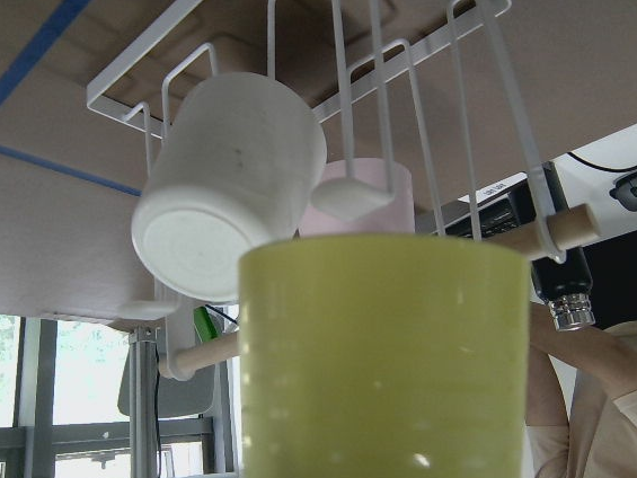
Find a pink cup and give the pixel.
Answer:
(399, 204)

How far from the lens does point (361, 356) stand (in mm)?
109

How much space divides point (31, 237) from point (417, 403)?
0.501m

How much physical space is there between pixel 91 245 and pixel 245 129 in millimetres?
394

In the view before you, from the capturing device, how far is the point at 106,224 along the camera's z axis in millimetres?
503

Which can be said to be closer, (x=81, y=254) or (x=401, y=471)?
(x=401, y=471)

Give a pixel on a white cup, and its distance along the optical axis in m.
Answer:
(227, 184), 0.185 m

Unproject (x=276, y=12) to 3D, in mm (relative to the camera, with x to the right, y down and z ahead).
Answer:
(-23, -126, 292)

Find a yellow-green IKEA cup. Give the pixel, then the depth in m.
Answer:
[385, 375], 0.108 m

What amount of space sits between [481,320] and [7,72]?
315mm

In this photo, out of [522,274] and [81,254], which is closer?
[522,274]

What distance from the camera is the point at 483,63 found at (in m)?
0.356

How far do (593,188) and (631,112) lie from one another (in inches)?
17.07

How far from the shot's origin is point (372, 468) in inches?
4.23

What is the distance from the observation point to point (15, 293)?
0.645 meters

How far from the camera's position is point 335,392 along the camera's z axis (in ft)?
0.359

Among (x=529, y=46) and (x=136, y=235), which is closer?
(x=136, y=235)

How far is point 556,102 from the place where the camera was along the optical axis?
0.408 meters

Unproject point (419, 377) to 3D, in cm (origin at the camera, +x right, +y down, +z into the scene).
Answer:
(2.1, 2.9, 10.9)

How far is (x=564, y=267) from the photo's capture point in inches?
26.06
